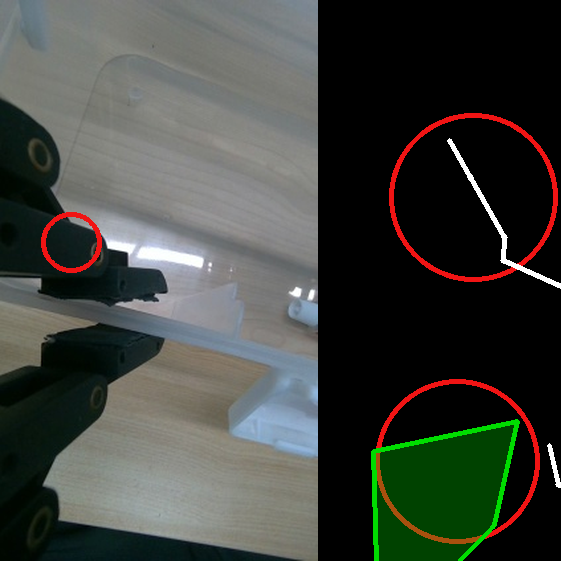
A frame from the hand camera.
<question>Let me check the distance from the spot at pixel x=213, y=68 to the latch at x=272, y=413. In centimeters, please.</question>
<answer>23.4 centimeters</answer>
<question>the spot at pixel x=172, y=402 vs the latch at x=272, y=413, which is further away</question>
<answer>the spot at pixel x=172, y=402</answer>
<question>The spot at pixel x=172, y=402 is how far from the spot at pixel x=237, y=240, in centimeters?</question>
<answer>11.7 centimeters</answer>
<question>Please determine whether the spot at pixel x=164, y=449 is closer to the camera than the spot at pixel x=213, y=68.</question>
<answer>yep</answer>
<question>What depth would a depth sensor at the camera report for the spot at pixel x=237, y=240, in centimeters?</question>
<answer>20.0 centimeters</answer>
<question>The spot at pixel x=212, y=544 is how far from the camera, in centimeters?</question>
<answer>17.5 centimeters</answer>
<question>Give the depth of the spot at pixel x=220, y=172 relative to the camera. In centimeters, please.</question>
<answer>20.4 centimeters</answer>
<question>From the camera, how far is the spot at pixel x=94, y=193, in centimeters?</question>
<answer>18.9 centimeters</answer>
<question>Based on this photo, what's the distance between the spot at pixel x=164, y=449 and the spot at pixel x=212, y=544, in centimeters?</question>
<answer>6.4 centimeters</answer>
